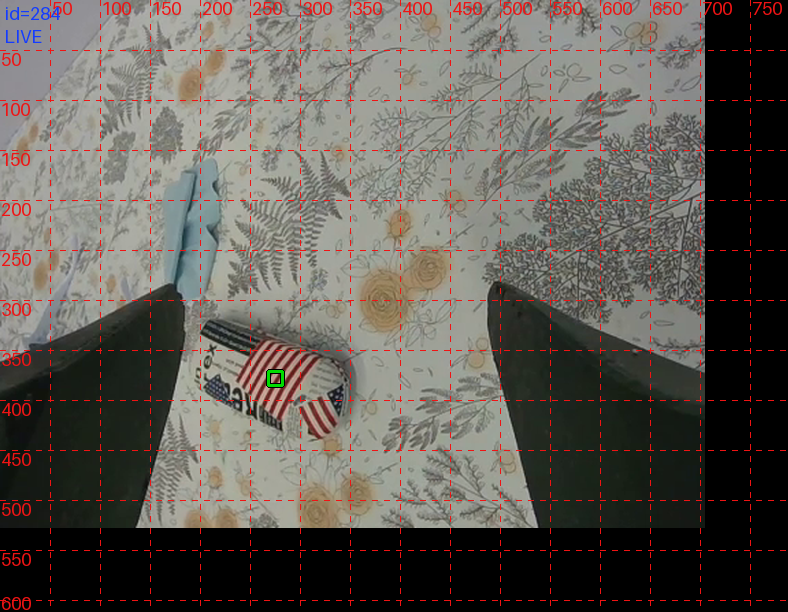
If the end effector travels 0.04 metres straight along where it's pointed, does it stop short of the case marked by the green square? Yes
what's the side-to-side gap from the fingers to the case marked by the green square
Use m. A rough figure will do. Roughly 0.04 metres to the left for the case marked by the green square.
